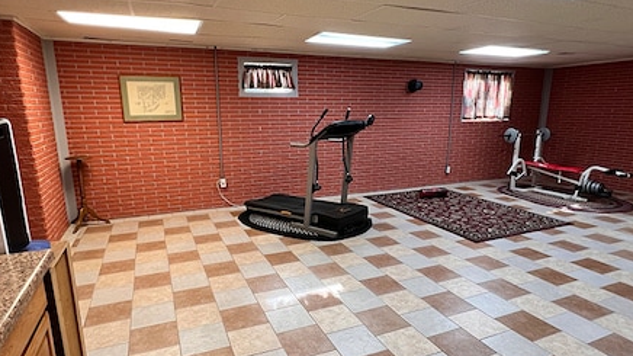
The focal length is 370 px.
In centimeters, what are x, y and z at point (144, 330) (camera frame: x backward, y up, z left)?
(-242, -103, 116)

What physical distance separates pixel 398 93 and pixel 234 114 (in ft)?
9.20

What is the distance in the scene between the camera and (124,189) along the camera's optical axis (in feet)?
15.8

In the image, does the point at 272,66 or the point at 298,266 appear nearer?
the point at 298,266

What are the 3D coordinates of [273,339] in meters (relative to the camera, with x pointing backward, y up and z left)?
(-2.33, -1.04, 0.28)

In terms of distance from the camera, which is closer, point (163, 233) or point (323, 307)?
point (323, 307)

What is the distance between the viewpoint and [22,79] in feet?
11.3

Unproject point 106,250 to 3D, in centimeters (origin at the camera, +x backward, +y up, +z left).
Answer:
(-379, -76, 219)

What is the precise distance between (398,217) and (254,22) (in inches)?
120

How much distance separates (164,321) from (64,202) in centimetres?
291

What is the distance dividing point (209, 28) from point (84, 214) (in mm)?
2769

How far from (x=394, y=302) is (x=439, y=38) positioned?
3167mm

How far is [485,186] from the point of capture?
6946 millimetres

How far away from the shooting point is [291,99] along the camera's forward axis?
557 cm

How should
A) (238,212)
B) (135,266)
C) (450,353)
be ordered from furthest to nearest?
(238,212), (135,266), (450,353)

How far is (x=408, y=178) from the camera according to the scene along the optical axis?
670 cm

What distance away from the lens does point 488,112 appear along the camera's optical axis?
23.6 ft

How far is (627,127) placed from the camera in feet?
20.7

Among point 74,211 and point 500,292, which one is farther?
point 74,211

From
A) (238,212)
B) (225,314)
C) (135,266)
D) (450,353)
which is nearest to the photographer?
(450,353)

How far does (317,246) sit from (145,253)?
1772 millimetres

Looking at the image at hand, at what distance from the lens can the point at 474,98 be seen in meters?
7.00

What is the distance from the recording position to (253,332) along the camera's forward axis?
2411mm
